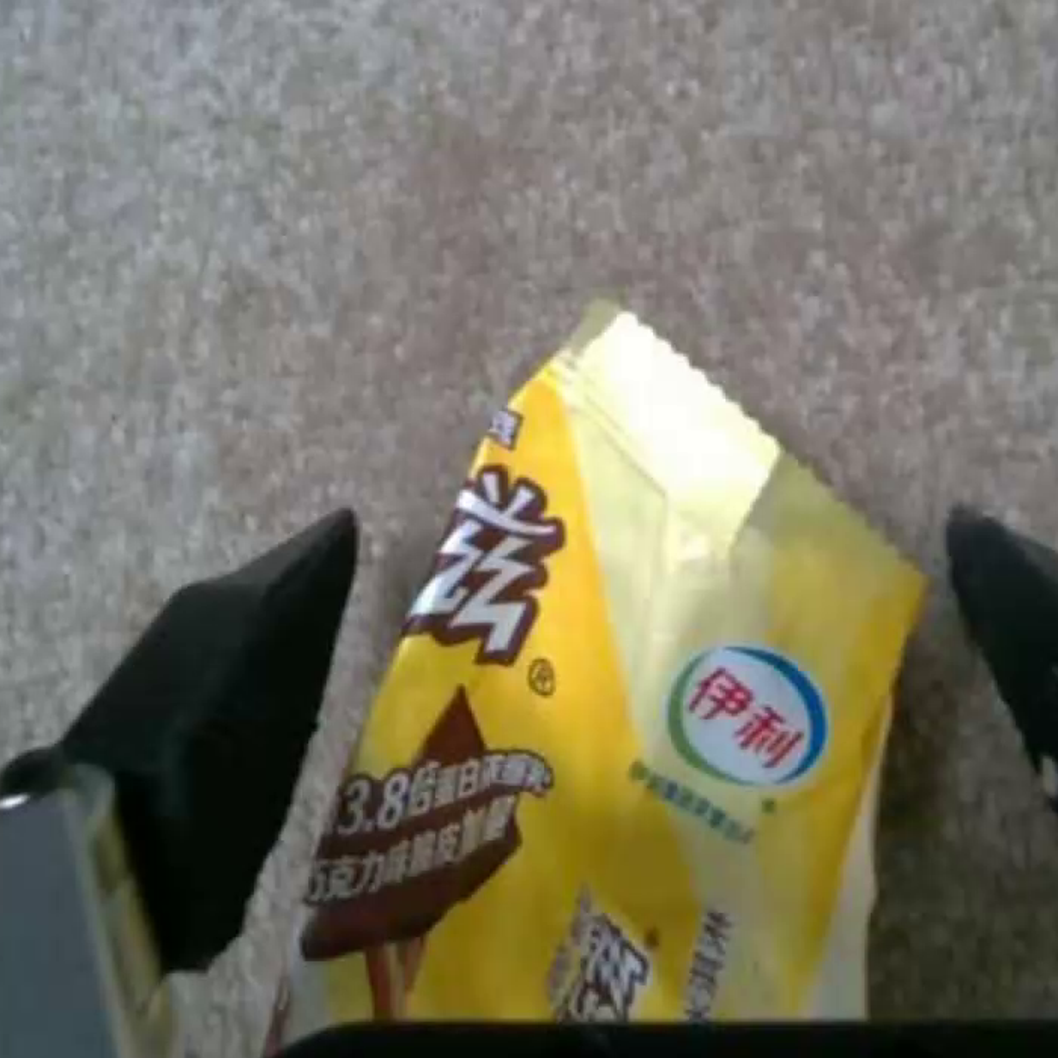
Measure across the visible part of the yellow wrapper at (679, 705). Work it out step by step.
Physical size ≈ 6.7 cm
Edge pixels: (389, 667), (887, 733)
Size in the image = sqrt((887 - 389)^2 + (733 - 667)^2) = 502 px
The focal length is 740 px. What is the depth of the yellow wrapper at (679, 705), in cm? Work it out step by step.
Depth = focal length * physical size / size in the image = 740 * 6.7 / 502 = 9.9 cm
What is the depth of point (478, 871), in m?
0.105
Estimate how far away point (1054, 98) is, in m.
0.126
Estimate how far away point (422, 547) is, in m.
0.136
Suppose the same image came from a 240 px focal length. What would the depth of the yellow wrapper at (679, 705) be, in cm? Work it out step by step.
Depth = focal length * physical size / size in the image = 240 * 6.7 / 502 = 3.2 cm
